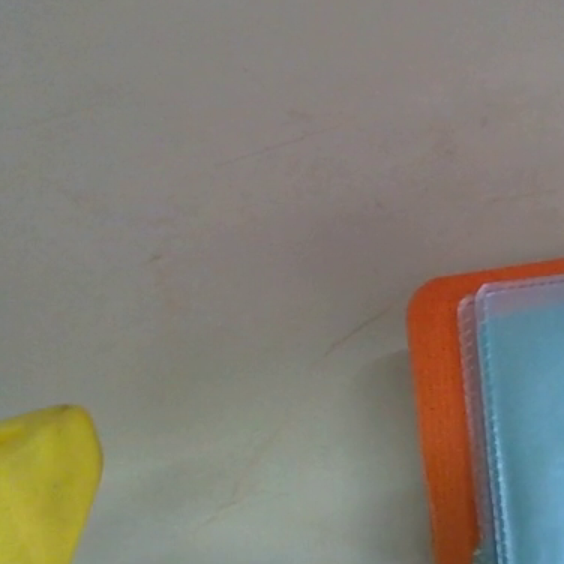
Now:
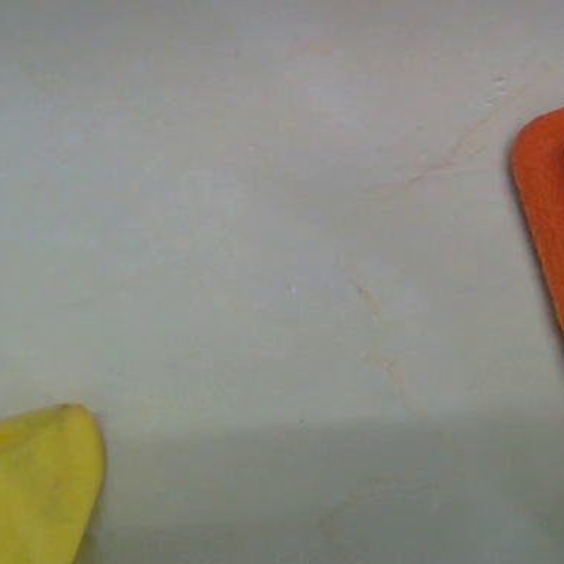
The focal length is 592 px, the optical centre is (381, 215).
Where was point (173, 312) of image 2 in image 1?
out of view
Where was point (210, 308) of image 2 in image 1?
out of view
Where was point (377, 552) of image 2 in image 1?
out of view
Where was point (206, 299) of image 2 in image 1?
out of view
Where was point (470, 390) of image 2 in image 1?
out of view
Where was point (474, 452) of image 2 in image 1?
out of view
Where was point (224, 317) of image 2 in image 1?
out of view
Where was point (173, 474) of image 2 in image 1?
out of view
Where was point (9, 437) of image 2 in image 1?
on the gripper
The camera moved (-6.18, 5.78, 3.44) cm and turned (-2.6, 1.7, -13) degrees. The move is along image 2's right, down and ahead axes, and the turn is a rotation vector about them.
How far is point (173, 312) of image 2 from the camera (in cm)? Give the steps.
Match in image 1: out of view, so can't triangulate
Depth ≈ 9.5 cm
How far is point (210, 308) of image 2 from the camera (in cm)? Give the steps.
Match in image 1: out of view, so can't triangulate
Depth ≈ 9.6 cm
